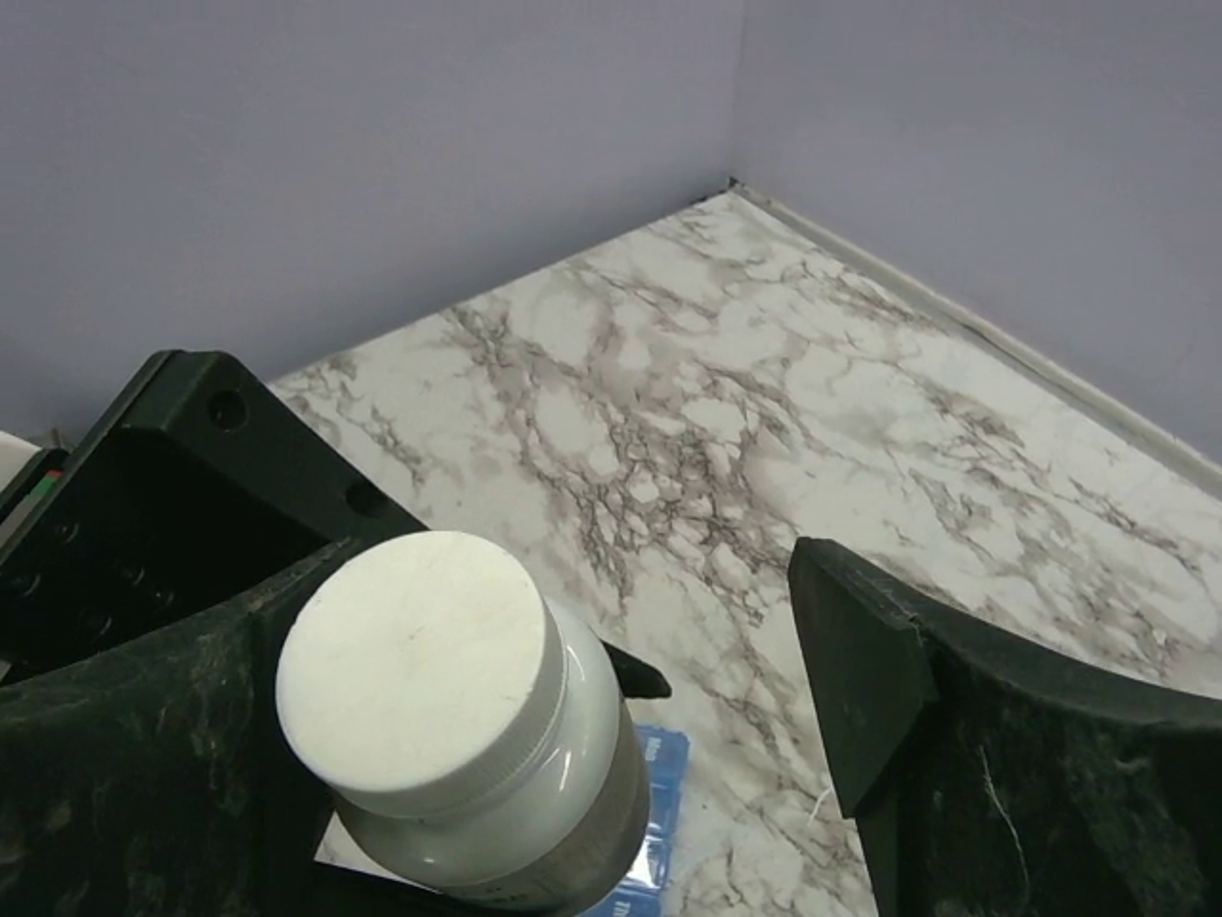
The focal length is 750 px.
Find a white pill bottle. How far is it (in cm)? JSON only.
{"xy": [455, 707], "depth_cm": 9.7}
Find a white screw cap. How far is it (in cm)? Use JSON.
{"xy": [422, 663], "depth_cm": 10.2}
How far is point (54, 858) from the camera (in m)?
0.06
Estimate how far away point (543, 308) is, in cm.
72.0
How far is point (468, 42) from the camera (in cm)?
62.4
